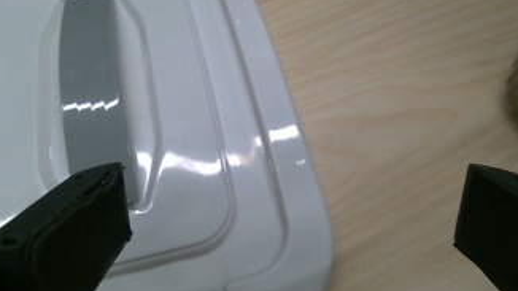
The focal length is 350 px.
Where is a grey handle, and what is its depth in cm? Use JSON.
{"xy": [91, 88], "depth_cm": 15.1}
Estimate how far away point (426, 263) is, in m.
0.143
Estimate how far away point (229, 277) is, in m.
0.139
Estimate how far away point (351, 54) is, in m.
0.188
